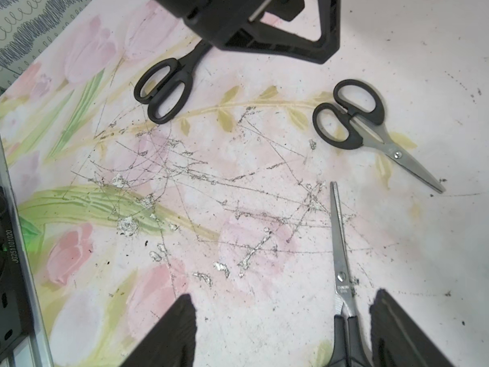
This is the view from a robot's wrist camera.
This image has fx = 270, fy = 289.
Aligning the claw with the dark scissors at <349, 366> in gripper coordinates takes 0.05 meters to the right and 0.12 meters down.
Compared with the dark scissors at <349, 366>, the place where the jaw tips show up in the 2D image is higher.
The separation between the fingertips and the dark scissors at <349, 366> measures 0.13 meters.
